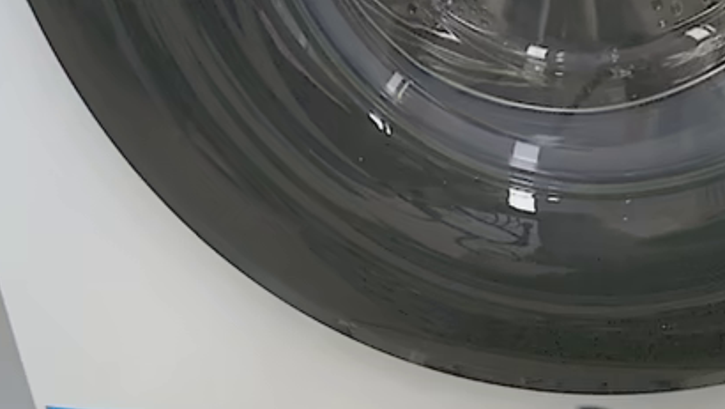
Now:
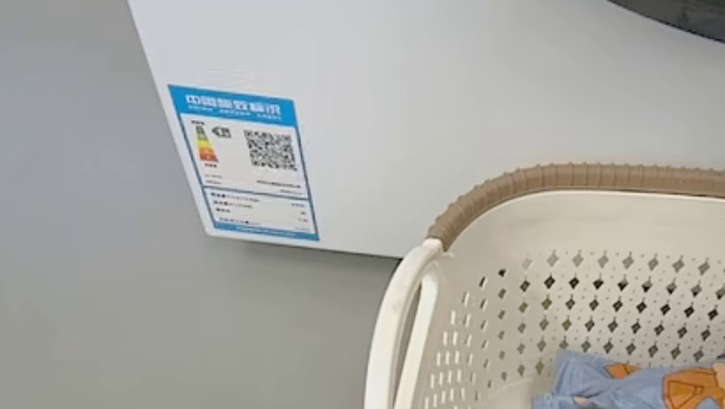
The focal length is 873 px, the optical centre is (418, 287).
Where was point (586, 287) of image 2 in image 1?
out of view
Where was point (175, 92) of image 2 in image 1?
out of view
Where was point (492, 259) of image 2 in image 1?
out of view
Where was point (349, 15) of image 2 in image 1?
[199, 352]
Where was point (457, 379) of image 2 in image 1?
out of view
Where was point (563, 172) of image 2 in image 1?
out of view
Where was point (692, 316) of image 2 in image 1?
out of view
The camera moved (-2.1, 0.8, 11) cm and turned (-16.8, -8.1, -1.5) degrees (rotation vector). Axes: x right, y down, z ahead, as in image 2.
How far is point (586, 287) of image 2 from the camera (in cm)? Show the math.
Match in image 1: out of view, so can't triangulate
Estimated depth ~ 43.0 cm
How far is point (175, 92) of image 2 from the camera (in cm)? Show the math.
Match in image 1: out of view, so can't triangulate
Estimated depth ~ 42.5 cm
